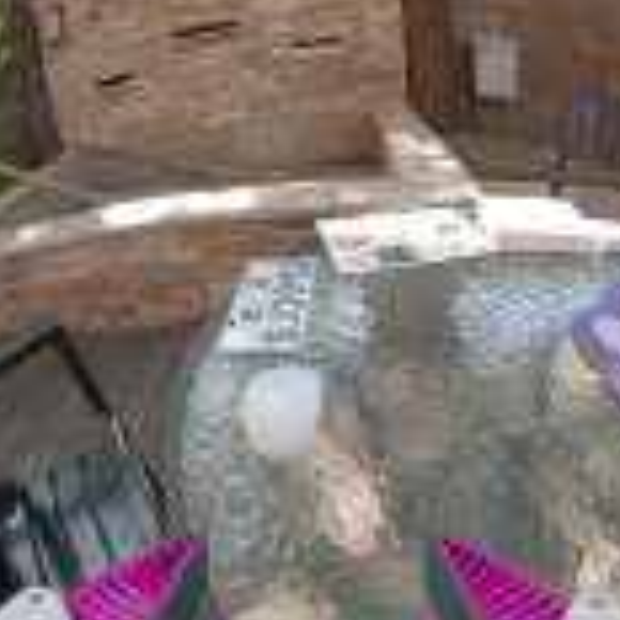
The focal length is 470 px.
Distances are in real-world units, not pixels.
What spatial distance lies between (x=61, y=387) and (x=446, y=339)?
5.139ft

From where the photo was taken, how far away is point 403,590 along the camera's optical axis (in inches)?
9.38

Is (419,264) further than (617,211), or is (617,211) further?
(617,211)

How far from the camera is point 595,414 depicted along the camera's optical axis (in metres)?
0.332

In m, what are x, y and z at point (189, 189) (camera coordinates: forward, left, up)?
(3.044, 0.810, 0.832)

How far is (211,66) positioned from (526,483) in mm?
3247

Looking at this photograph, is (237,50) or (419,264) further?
(237,50)

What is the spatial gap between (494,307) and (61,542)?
0.703 meters

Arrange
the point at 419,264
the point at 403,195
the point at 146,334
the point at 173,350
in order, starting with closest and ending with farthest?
the point at 419,264 < the point at 403,195 < the point at 173,350 < the point at 146,334

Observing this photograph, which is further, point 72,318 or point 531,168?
point 531,168

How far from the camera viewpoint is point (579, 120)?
126.5 centimetres

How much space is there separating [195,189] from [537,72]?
105.22 inches

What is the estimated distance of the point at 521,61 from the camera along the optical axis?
9.424 ft

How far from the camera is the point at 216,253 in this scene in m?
1.592

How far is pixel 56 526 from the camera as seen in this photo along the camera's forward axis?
2.026 feet

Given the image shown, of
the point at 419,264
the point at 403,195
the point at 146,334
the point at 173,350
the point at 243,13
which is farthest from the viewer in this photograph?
the point at 243,13

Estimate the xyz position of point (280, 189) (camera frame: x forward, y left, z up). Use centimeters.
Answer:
(158.8, 10.1, 42.0)

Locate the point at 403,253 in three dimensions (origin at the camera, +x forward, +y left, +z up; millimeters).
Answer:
(572, -115, 72)

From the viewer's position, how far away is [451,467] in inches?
12.26

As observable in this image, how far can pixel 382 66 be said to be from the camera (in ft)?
9.186

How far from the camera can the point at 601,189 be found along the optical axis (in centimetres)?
211.5

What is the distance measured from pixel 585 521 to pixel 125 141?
3600 millimetres

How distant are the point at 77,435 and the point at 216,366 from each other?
1.174m
